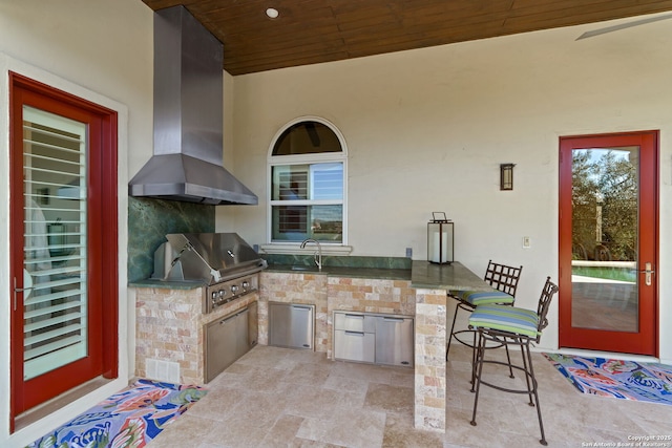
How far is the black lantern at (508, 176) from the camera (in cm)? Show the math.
Edge pixels: (507, 163), (507, 190)
Physical size ≈ 30.1 cm
Size in pixels = 190 − 163 = 27 px
Focal length ≈ 290 px
Depth = focal length × physical size / size in pixels = 290 × 30.1 / 27 = 323.3 cm
